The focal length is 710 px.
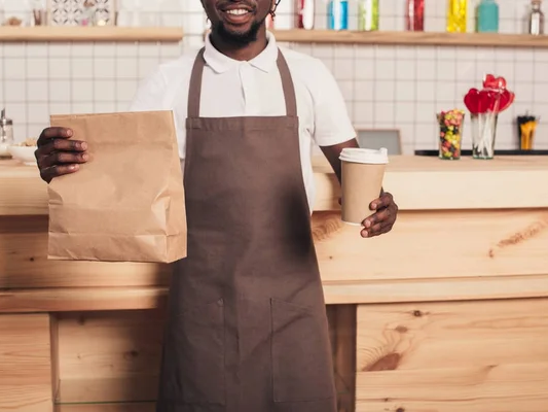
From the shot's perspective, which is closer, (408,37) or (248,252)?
(248,252)

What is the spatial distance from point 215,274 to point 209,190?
17 cm

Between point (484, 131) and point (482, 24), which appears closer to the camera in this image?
point (484, 131)

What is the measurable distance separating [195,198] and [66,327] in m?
0.60

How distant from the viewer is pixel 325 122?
154 centimetres

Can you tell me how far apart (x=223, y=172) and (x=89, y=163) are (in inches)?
11.5

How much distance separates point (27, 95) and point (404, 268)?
8.06ft

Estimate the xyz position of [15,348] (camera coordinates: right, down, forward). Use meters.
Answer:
(-0.60, 0.33, 1.65)

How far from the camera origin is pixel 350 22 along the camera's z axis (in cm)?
369

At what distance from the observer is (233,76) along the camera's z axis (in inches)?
59.6

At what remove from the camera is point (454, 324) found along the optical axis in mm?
1779

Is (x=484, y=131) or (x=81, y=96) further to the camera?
(x=81, y=96)

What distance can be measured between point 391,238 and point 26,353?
35.8 inches

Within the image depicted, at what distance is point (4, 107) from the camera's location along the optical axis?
3.53m

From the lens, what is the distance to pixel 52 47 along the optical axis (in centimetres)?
353

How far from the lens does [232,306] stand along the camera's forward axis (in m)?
1.46

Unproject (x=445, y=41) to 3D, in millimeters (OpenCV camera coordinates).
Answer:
(858, -820, 3579)

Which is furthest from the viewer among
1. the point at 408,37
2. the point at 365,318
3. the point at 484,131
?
the point at 408,37

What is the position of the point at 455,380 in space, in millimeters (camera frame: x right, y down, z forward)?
(454, 435, 1788)

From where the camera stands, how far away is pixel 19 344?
1650 millimetres

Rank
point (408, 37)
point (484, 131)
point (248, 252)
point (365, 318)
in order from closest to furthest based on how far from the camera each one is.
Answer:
1. point (248, 252)
2. point (365, 318)
3. point (484, 131)
4. point (408, 37)

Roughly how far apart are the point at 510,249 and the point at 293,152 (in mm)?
676

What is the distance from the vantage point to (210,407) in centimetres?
148
